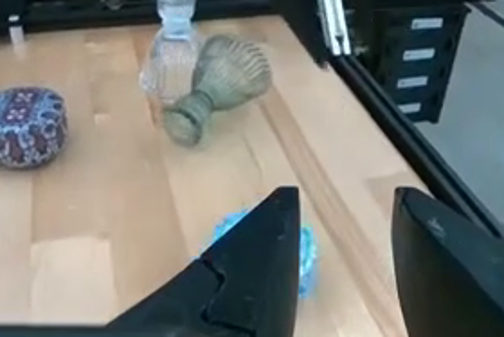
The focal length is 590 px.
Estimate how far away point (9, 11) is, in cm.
59.5
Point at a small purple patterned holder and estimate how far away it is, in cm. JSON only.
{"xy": [22, 123], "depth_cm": 41.4}
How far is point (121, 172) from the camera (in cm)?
44.3
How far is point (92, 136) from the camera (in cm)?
47.7
